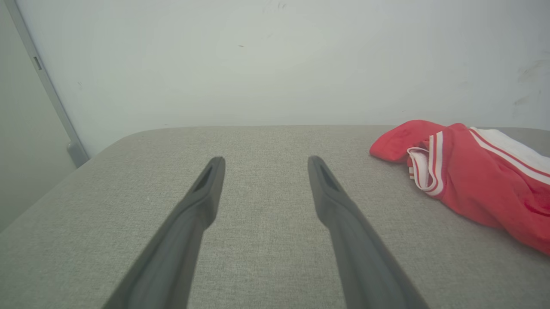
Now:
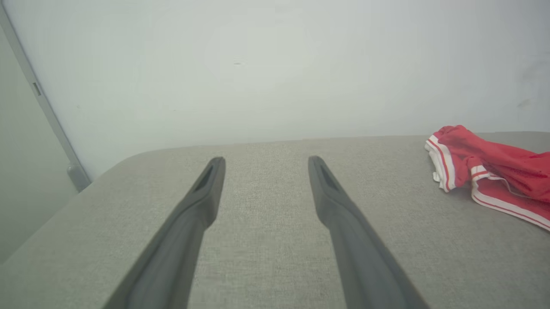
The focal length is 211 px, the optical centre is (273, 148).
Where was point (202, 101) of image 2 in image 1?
[203, 82]
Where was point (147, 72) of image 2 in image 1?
[149, 50]
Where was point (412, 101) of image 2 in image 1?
[413, 93]
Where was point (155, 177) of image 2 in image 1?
[156, 153]
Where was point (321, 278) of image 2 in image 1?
[315, 249]
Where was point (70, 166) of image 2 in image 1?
[70, 144]
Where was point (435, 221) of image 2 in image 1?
[427, 203]
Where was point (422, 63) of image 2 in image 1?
[425, 55]
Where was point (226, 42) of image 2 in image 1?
[230, 23]
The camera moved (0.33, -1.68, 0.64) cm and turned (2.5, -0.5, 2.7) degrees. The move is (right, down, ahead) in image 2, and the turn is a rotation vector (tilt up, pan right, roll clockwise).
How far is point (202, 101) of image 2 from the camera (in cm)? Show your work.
In image 1: (203, 82)
Lens distortion: small
With the camera's turn undone = (203, 82) rotated by (-2.5, 0.5, -2.7) degrees = (203, 95)
Disparity in y = 95 − 101 = -6 px, too small to triangulate
Estimated depth ≈ 62.3 cm
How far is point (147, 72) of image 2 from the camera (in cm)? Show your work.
In image 1: (149, 50)
Lens distortion: small
With the camera's turn undone = (149, 50) rotated by (-2.5, 0.5, -2.7) degrees = (150, 67)
Disparity in y = 67 − 72 = -5 px, too small to triangulate
Estimated depth ≈ 58.7 cm
